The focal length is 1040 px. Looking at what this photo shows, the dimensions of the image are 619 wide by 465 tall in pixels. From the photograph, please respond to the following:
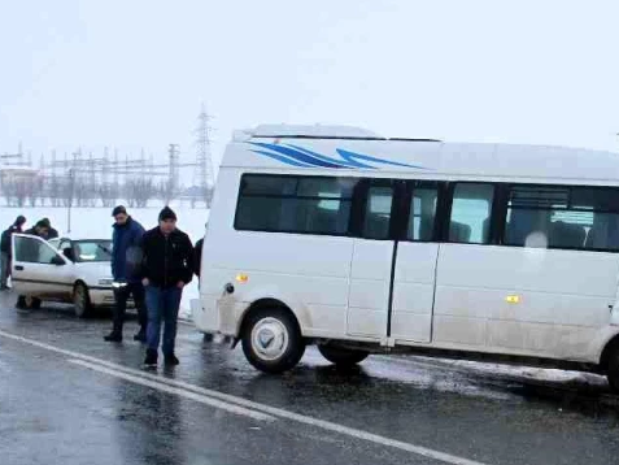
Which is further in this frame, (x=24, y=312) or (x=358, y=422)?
(x=24, y=312)

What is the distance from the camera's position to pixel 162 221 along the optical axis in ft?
42.7

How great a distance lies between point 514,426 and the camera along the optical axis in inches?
369

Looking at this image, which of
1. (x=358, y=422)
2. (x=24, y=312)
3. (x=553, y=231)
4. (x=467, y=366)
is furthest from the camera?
(x=24, y=312)

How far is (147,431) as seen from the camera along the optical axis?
30.1 feet

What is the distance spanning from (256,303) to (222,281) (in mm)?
555

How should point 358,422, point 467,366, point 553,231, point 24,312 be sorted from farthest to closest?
point 24,312 > point 467,366 > point 553,231 > point 358,422

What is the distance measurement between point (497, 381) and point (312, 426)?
3882 millimetres

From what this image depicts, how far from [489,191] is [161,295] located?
4382mm

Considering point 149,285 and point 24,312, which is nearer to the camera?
point 149,285

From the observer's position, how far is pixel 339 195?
1280 cm

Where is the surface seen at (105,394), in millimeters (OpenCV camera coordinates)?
(-2170, 1736, 11184)

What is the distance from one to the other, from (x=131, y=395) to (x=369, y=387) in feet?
8.72

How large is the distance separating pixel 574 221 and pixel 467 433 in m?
3.47

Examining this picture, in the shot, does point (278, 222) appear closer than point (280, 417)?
No

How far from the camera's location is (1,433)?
918 centimetres

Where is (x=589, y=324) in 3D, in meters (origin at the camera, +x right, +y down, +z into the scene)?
(3.10, 1.01, 11.28)

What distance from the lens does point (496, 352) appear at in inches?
464

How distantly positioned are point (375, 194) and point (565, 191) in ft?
7.53

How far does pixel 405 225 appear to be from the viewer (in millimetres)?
12387

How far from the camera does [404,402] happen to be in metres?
10.8

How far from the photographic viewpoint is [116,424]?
9.53 m

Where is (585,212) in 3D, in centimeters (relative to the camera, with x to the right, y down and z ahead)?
(310, -22, 1150)
